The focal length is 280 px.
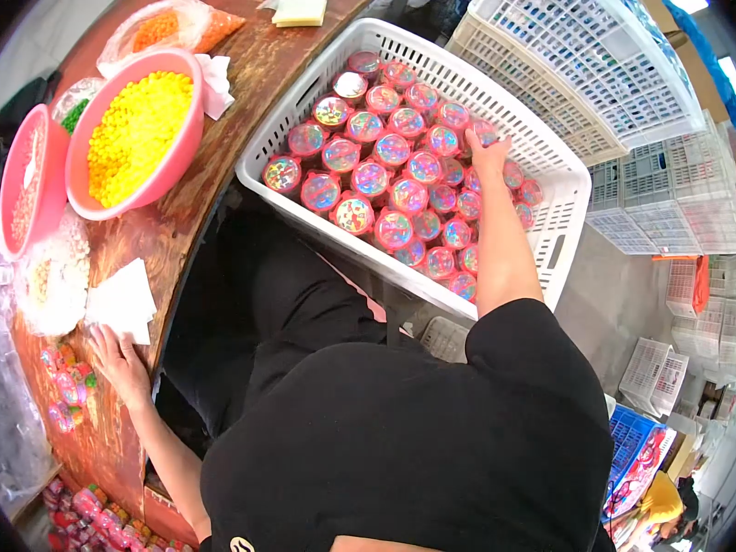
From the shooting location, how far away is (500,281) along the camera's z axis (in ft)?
1.160

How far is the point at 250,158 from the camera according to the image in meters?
0.380

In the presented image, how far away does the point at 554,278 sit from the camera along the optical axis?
0.471m

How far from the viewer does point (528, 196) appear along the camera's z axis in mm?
603

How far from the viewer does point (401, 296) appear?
1.046 meters

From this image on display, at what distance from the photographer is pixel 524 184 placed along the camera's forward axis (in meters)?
0.603

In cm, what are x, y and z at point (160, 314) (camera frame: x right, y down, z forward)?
(-30.1, 5.4, 32.8)

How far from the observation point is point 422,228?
583 millimetres

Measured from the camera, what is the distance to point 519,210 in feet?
1.988

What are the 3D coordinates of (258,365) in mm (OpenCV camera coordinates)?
(-150, 123, 355)

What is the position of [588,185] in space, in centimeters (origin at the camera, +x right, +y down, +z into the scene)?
(48.0, -20.1, 45.6)

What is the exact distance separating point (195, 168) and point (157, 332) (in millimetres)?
246

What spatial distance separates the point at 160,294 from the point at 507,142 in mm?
672

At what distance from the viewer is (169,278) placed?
0.329 meters
